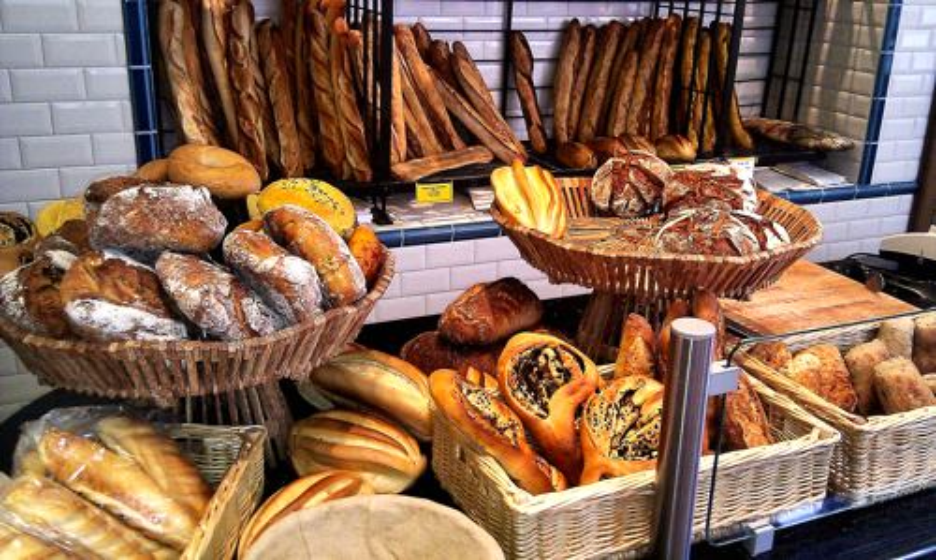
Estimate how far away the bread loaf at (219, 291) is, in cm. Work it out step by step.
Edge pixels: (164, 251), (259, 336)
Physical size ≈ 14.9 cm
Size in the image = √((259 - 164)² + (336 - 251)²) = 127 px
Focal length ≈ 880 px
Distance = focal length · physical size / size in the image = 880 · 14.9 / 127 = 103.2 cm
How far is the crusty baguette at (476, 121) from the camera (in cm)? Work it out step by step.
Edge pixels: (438, 90), (523, 160)
Physical size ≈ 36.2 cm
Size in the image = √((523 - 438)² + (160 - 90)²) = 110 px
Distance = focal length · physical size / size in the image = 880 · 36.2 / 110 = 289.6 cm
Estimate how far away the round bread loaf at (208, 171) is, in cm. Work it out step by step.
Edge pixels: (169, 155), (261, 185)
Physical size ≈ 14.5 cm
Size in the image = √((261 - 169)² + (185 - 155)²) = 97 px
Distance = focal length · physical size / size in the image = 880 · 14.5 / 97 = 131.5 cm
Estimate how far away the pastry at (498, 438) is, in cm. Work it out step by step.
Edge pixels: (437, 369), (566, 488)
Physical size ≈ 21.3 cm
Size in the image = √((566 - 437)² + (488 - 369)²) = 176 px
Distance = focal length · physical size / size in the image = 880 · 21.3 / 176 = 106.5 cm
